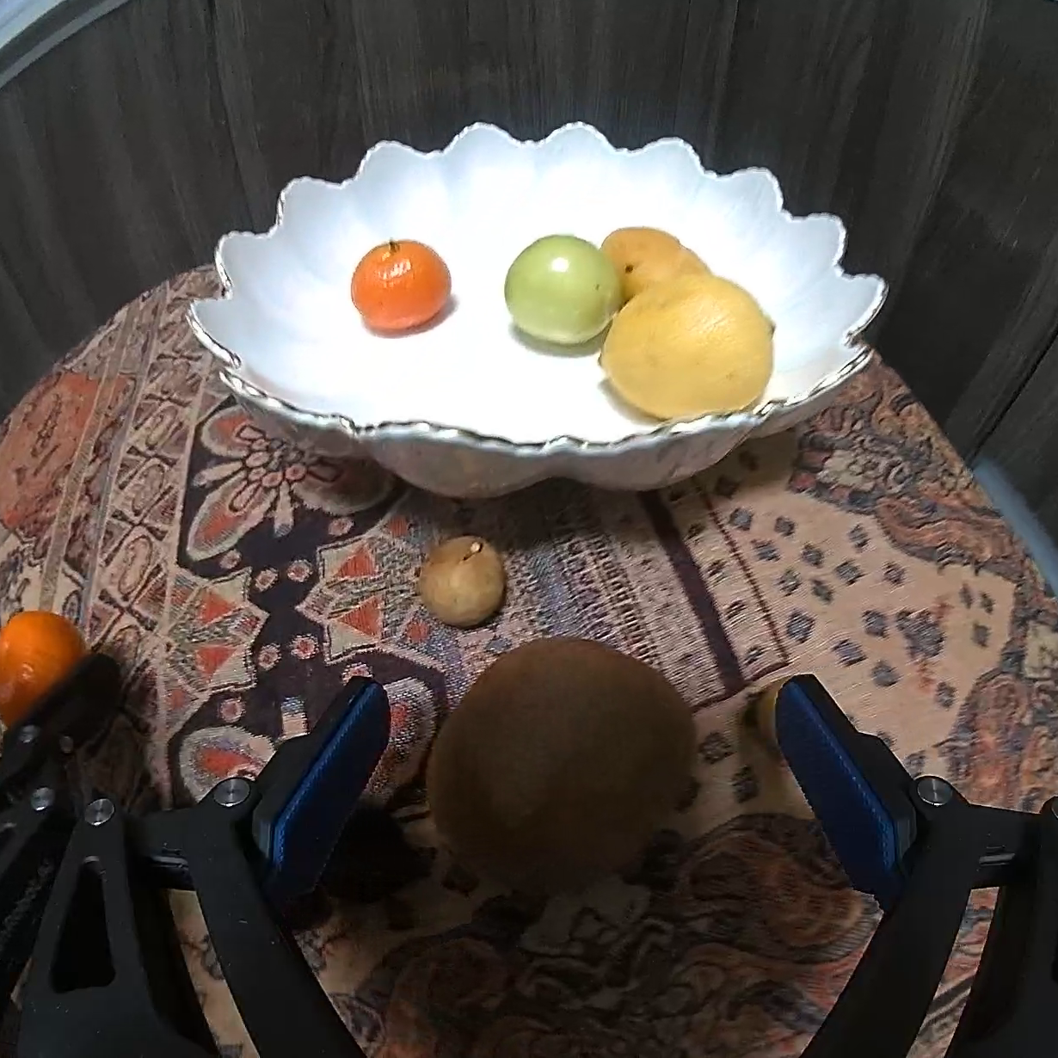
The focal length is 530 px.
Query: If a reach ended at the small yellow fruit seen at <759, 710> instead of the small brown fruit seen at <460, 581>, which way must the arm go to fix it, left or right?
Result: left
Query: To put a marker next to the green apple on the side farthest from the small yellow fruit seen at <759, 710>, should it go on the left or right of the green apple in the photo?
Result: left
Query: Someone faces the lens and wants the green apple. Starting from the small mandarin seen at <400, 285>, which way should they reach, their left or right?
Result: left
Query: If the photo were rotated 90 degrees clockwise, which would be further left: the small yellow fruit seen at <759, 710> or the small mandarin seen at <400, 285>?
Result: the small yellow fruit
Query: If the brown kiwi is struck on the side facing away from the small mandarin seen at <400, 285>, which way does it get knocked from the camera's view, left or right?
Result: left
